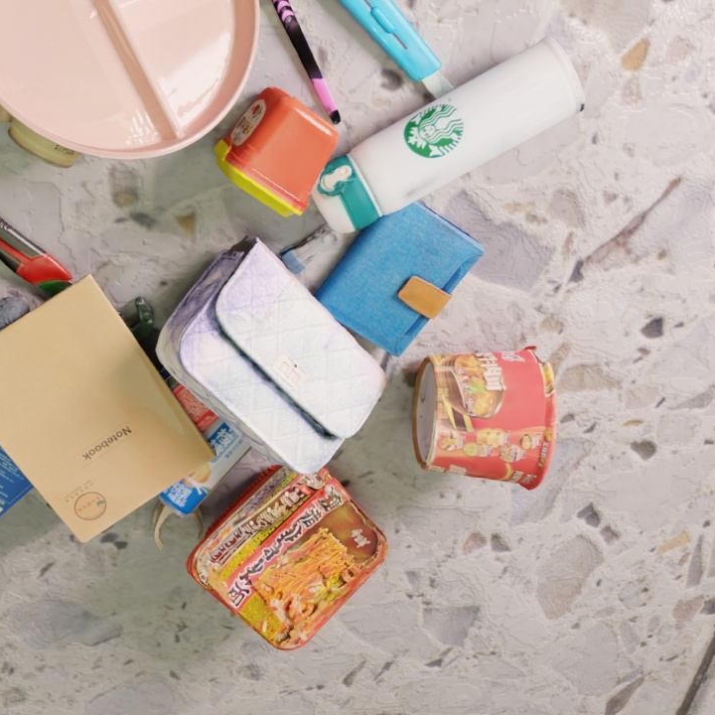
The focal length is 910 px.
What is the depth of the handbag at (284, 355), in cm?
79.9
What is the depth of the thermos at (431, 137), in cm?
74.7
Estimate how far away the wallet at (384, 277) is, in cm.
83.1
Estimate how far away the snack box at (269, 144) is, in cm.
72.9
